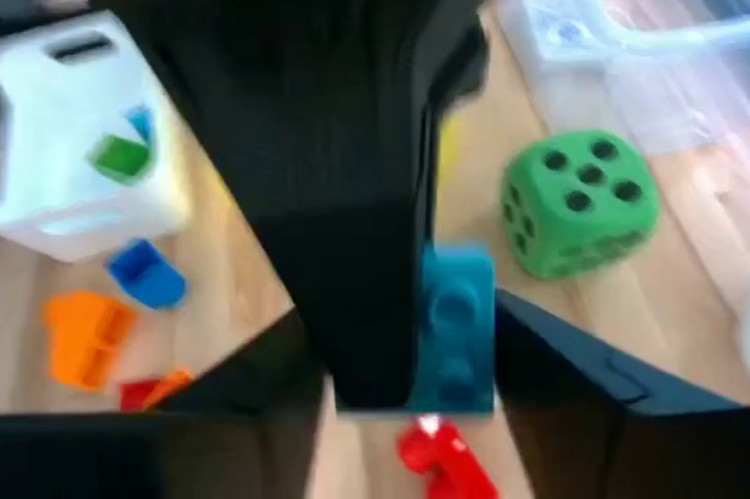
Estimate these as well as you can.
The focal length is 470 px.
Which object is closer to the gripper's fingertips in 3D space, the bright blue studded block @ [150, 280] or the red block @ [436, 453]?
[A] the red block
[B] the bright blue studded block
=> A
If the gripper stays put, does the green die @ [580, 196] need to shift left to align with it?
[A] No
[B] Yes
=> B
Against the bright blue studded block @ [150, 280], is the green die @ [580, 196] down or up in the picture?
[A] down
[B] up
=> B
